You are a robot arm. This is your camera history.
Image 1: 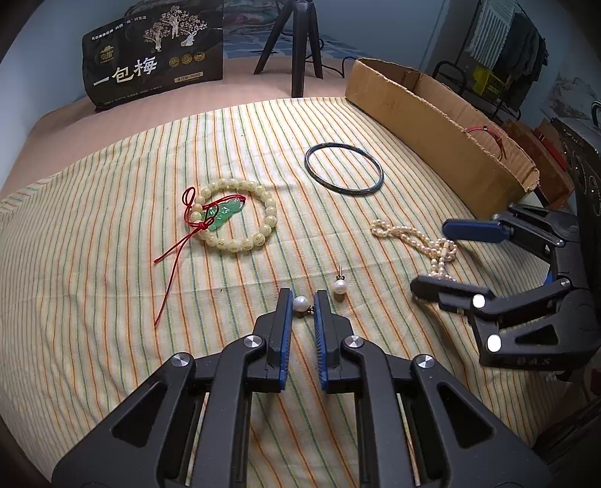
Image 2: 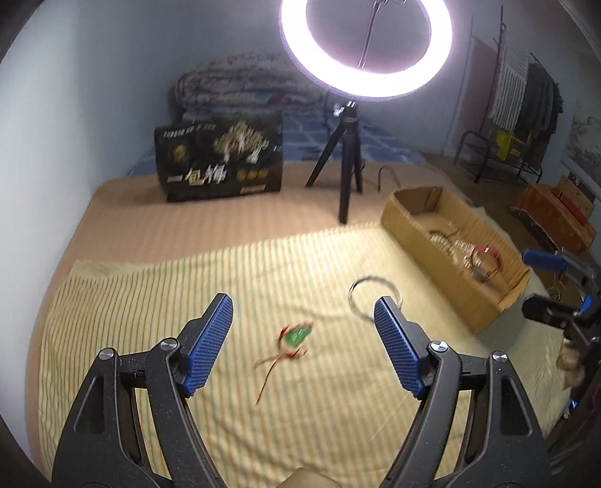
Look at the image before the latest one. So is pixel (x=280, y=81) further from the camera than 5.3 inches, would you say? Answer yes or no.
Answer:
yes
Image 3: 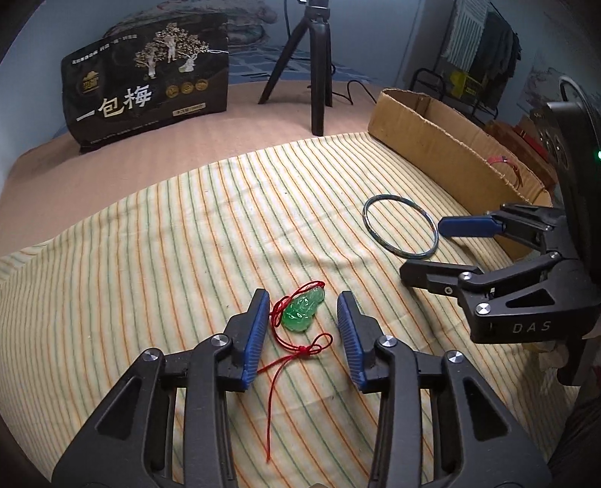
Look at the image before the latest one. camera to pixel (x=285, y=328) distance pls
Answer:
9.8 inches
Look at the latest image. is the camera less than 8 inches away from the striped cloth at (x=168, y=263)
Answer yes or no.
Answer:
yes
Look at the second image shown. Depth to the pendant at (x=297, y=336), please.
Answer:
9.5 inches
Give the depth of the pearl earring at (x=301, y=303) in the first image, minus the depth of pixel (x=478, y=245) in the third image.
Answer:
-2.3 inches
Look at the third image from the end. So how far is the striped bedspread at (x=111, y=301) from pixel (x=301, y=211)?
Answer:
5.6 inches
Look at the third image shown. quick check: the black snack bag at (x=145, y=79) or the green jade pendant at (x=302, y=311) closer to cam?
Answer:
the green jade pendant
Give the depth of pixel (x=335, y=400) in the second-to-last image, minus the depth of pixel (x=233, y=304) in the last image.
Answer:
2.6 inches
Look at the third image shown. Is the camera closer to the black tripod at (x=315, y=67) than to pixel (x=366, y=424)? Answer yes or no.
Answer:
no
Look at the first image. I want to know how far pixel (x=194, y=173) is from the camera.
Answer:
6.5 inches
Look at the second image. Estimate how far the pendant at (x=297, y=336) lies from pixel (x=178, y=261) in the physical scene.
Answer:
7.6 inches
